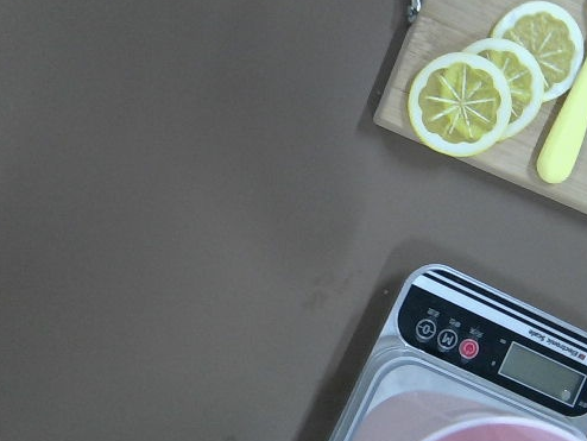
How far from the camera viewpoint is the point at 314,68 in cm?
32.8

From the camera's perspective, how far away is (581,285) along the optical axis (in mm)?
347

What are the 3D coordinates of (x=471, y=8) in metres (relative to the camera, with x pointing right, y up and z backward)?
(0.102, 0.121, -0.318)

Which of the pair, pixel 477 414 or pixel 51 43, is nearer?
pixel 477 414

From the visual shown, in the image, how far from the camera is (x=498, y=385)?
1.055 ft

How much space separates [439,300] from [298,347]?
3.48 inches

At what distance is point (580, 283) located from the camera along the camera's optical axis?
0.35 meters

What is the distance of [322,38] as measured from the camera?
1.074 feet

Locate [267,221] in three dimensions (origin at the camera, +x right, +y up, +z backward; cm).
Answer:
(-1.5, -0.1, -32.9)

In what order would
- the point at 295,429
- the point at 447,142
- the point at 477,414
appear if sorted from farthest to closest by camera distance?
the point at 295,429 > the point at 447,142 > the point at 477,414

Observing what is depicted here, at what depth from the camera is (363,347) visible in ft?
1.10

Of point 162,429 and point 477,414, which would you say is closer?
point 477,414

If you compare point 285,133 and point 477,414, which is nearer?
point 477,414

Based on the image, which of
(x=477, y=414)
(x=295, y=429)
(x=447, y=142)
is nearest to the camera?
(x=477, y=414)

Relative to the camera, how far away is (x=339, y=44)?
328 mm

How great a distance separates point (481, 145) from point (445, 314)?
10.0 cm

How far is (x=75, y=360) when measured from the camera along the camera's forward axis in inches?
12.67

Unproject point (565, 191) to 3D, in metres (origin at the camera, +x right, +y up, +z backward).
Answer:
(0.164, 0.017, -0.328)

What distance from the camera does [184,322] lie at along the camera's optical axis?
1.071 ft

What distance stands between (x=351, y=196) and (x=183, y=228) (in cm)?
10.1

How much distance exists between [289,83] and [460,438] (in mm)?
212

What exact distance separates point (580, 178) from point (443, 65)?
10.9cm

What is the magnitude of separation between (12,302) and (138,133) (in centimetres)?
11.9
